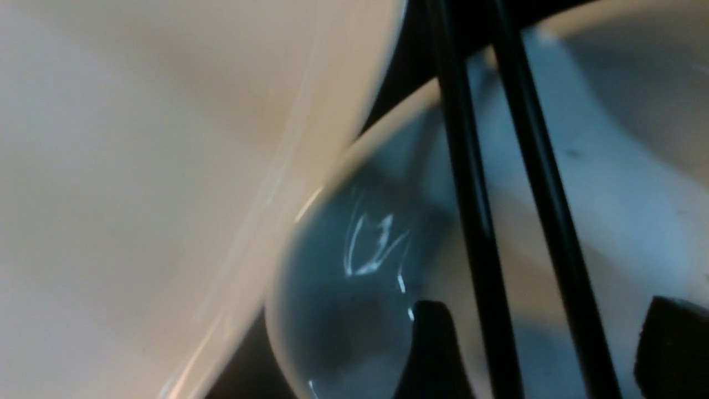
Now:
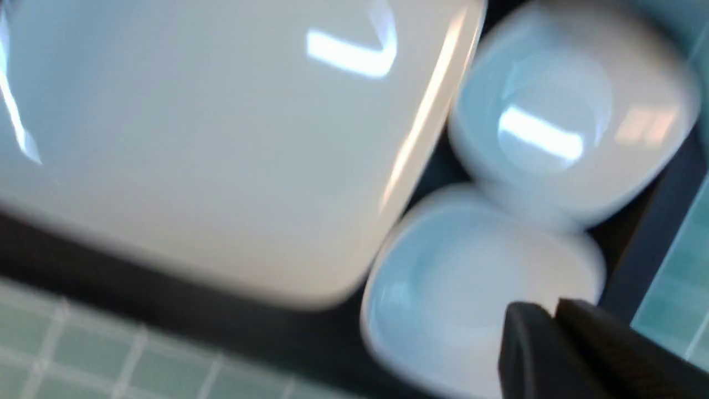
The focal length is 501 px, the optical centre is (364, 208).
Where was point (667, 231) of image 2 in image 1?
out of view
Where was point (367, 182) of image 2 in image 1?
[109, 353]
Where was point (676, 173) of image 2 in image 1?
out of view
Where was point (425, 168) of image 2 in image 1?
[236, 350]
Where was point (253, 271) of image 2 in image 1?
out of view
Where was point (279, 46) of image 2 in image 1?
out of view
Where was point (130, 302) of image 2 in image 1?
out of view
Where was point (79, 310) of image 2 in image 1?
out of view
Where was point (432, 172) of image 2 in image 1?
[259, 351]
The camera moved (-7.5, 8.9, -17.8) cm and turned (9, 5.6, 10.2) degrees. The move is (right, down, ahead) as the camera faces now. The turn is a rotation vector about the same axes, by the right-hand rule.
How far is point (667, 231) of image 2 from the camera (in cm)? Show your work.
In image 1: out of view, so can't triangulate
Estimated depth ≈ 31.4 cm
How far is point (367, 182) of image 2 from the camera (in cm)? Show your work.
In image 1: (109, 353)
Lens distortion: small
Corrected for the turn = (109, 353) rotated by (-9, -5.6, -10.2) degrees = (65, 509)
Parallax in y = 509 - 182 = 327 px
Pixels from centre = 509 - 208 = 301 px
Depth = (focal length * move down - pixels from centre * move ahead) / parallax = (501 * 8.9 - 301 * (-17.8)) / 327 = (4458.9 - (-5357.8)) / 327 = 9816.7 / 327 = 30.0 cm
